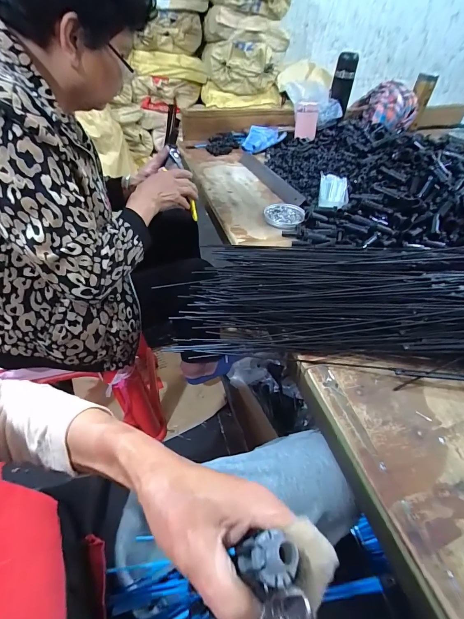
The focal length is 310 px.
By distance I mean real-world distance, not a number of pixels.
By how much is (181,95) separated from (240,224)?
1671mm

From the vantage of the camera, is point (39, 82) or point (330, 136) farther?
point (330, 136)

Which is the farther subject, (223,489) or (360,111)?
(360,111)

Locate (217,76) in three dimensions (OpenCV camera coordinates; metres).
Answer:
(-0.082, -1.301, 1.751)

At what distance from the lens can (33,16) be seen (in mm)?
455

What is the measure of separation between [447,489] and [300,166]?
76.2 cm

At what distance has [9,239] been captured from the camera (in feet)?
1.532

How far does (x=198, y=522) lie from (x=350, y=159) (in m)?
0.854

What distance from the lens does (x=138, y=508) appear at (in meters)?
0.373

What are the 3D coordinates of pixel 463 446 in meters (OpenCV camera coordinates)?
(0.255, 0.150, 0.344)

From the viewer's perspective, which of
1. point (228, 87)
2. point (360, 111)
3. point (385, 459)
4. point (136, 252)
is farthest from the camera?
point (228, 87)

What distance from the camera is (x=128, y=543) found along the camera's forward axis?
0.349m

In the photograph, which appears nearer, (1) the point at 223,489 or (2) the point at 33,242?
(1) the point at 223,489

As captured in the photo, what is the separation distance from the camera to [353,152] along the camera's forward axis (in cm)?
80.6

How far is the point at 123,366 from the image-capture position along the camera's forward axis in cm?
78.2

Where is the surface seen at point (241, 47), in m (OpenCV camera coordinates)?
(0.048, -1.366, 1.631)

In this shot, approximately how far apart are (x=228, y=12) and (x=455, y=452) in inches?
79.04

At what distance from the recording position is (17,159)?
42.9 centimetres

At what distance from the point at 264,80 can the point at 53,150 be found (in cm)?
171.1

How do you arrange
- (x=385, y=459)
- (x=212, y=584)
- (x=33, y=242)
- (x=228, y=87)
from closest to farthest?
(x=212, y=584) → (x=385, y=459) → (x=33, y=242) → (x=228, y=87)

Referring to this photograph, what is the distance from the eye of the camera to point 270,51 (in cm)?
162.1

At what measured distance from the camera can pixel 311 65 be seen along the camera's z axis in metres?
1.877

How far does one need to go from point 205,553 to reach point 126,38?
698 millimetres
